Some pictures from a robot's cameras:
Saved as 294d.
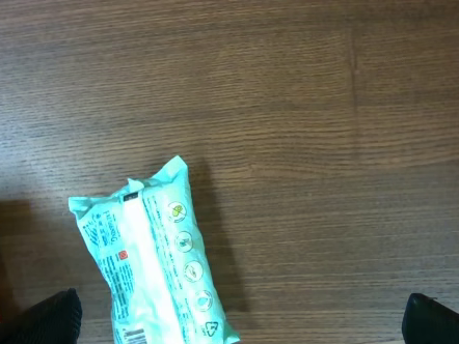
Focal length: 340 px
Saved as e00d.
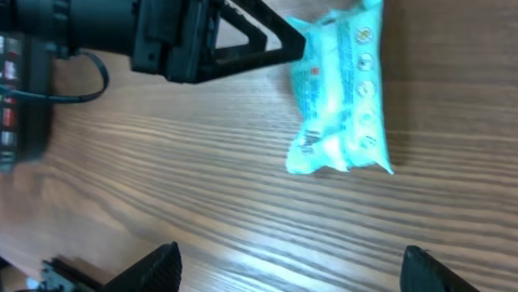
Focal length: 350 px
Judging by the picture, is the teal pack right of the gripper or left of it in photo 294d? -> Left.
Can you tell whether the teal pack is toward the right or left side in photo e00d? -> Right.
